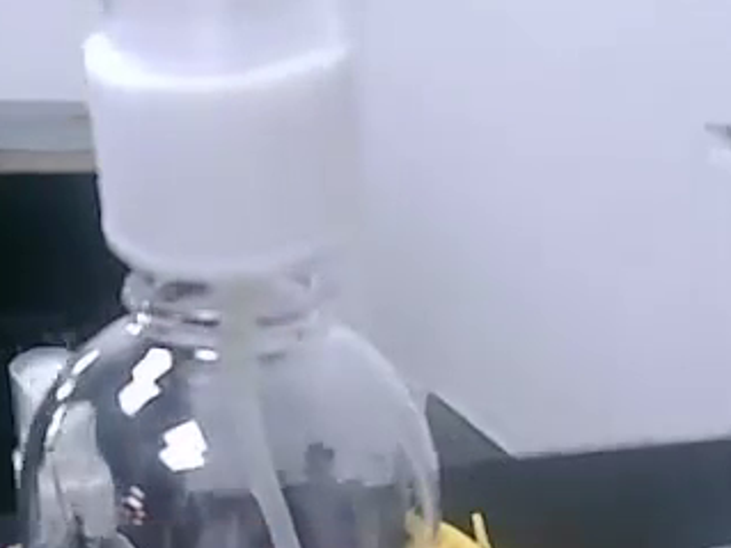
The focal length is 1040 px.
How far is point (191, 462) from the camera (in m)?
0.094
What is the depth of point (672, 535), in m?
0.489
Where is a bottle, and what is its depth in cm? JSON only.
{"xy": [232, 494], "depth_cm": 9.4}
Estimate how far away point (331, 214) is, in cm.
9.2
